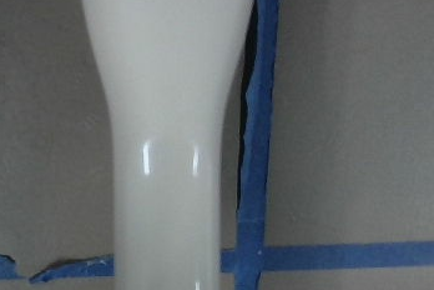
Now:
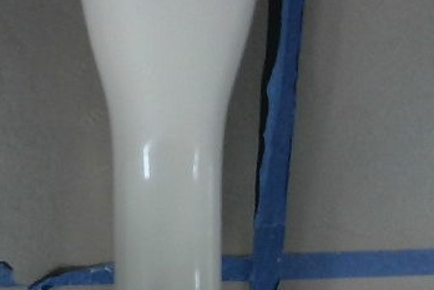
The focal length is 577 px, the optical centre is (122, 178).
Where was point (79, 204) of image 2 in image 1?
[76, 201]
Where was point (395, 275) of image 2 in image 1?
[368, 267]
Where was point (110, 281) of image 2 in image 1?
[105, 274]
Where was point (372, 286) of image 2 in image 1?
[346, 278]
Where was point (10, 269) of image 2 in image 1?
[13, 262]
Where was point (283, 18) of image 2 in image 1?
[260, 31]
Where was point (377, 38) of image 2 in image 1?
[344, 49]
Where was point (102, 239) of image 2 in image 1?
[98, 234]
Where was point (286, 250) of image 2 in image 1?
[266, 244]
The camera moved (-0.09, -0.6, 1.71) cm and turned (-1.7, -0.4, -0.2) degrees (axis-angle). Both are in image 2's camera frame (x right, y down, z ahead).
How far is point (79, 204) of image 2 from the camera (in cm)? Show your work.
Same point in image 1: (76, 201)
Lens distortion: small
With the camera's turn undone = (76, 201) rotated by (1.7, 0.4, 0.2) degrees = (80, 184)
Shift in y = 184 - 204 = -20 px
Pixels from centre = 184 - 178 = 6 px
Depth = (focal length · move down - pixels from centre · move ahead) / shift = (577 · (-0.6) - 6 · 1.71) / (-20) = (-346.2 - 10.26) / (-20) = -356.46 / (-20) = 17.8 cm
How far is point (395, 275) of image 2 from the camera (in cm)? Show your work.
Same point in image 1: (368, 267)
Lens distortion: small
With the camera's turn undone = (368, 267) rotated by (1.7, 0.4, 0.2) degrees = (371, 251)
Shift in x = 371 - 395 = -24 px
Pixels from centre = 371 - 122 = 249 px
Depth = (focal length · move right - pixels from centre · move ahead) / shift = (577 · (-0.09) - 249 · 1.71) / (-24) = (-51.93 - 425.79) / (-24) = -477.72 / (-24) = 19.9 cm
